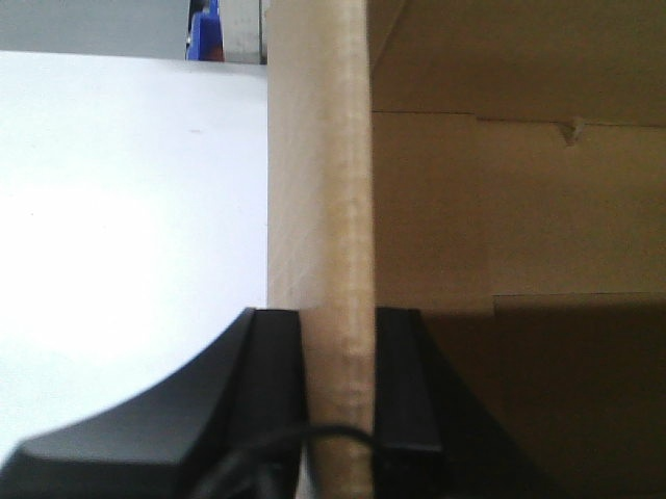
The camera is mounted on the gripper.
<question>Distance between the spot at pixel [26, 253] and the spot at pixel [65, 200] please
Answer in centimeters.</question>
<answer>6.2cm.</answer>
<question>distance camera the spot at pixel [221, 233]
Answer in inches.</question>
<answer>20.4in.</answer>
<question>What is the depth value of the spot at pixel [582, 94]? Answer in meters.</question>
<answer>0.351m.</answer>
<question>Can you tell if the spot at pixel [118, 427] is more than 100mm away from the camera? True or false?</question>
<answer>False.</answer>
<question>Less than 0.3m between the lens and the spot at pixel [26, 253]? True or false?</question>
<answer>False.</answer>
